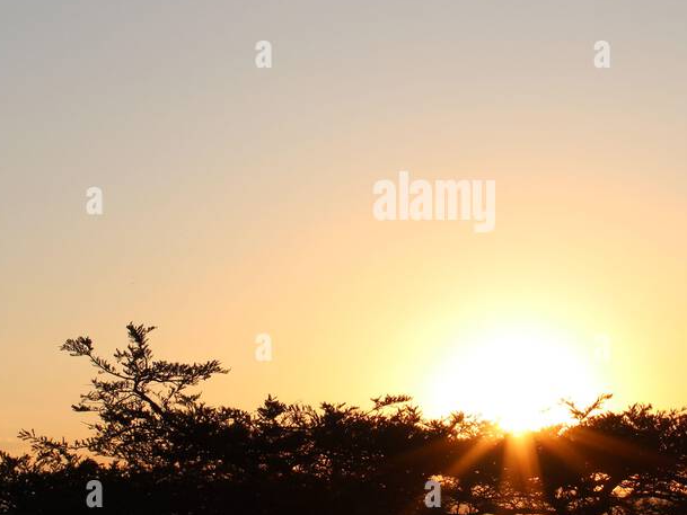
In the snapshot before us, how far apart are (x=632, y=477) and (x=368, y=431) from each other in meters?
8.19

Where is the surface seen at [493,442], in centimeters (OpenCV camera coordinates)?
(455, 561, 3410)

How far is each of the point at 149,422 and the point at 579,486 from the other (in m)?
13.0

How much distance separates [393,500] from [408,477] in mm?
848

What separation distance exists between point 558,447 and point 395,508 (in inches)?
205

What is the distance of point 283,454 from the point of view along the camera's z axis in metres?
33.8

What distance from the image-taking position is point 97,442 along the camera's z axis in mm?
34303

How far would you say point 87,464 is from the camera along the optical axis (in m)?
33.9

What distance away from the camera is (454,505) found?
3458cm

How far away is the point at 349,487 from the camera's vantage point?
32.8m

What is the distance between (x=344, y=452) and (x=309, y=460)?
3.55 feet

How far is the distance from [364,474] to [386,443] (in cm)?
111

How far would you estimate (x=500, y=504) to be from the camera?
113 feet

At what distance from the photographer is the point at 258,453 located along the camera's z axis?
33.7 metres

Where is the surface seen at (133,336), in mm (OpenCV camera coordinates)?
(-6121, 2316, 33827)

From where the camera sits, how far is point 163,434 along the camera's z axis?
3430 cm

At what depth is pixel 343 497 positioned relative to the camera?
107 ft

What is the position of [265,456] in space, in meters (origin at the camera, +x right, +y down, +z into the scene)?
(-2.28, 5.91, 33.81)
